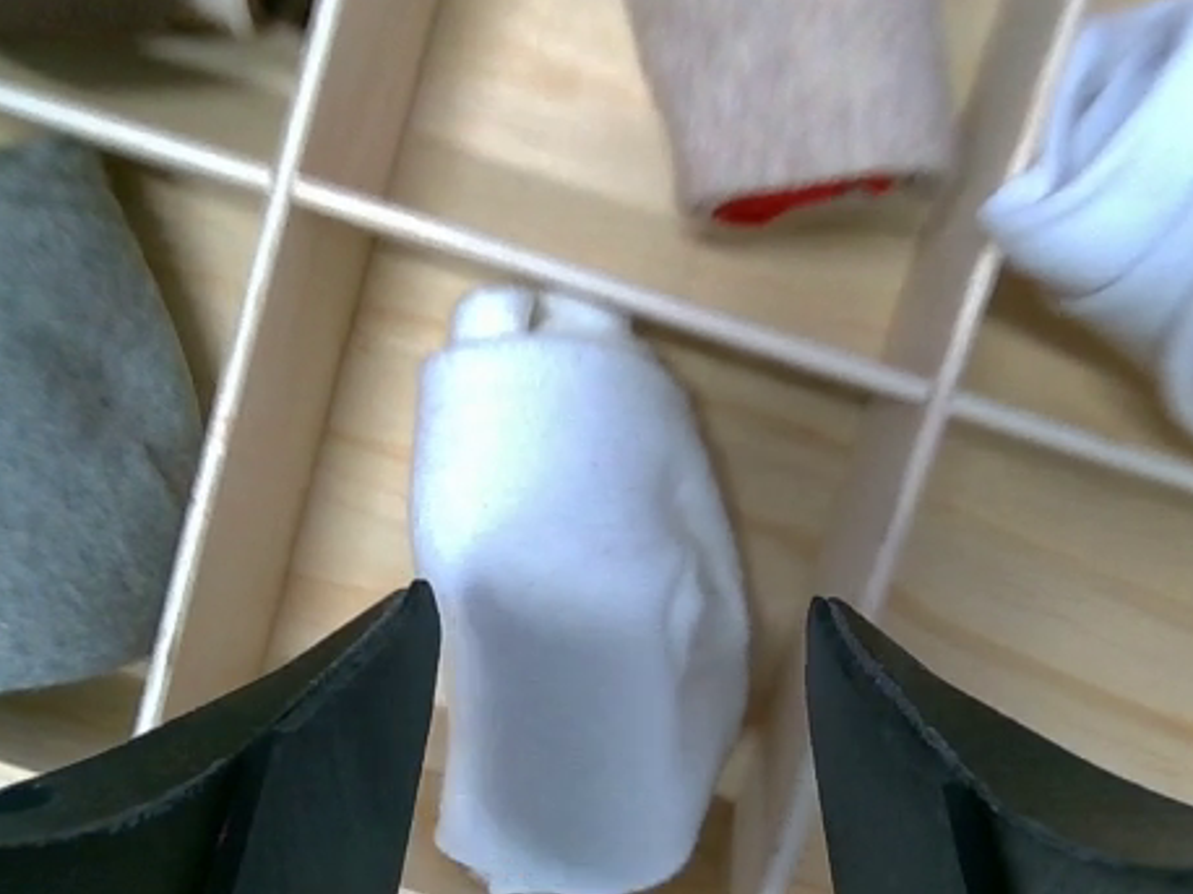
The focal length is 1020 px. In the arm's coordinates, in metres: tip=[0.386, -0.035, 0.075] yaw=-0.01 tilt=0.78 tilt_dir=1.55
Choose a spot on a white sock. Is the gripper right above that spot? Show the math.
White sock: pixel (574, 538)
Where the gripper would land: (623, 590)
Error right in the picture ≈ -0.008 m
Error up in the picture ≈ 0.009 m
Picture right, in the arm's axes = (cos(yaw), sin(yaw)) = (cos(-0.01), sin(-0.01)) = (1.000, -0.010)
Picture up, in the arm's axes = (-sin(yaw), cos(yaw)) = (0.010, 1.000)
Move = error right · picture right + error up · picture up = -0.008 · (1.000, -0.010) + 0.009 · (0.010, 1.000) = (-0.008, 0.009) m
Goal = tip + move = (0.386, -0.035) + (-0.008, 0.009) = (0.378, -0.026) m
Distance to move = √((-0.008)² + 0.009²) = 0.012 m
Lined up (within 0.02 m)? 0.012 < 0.02, so yes
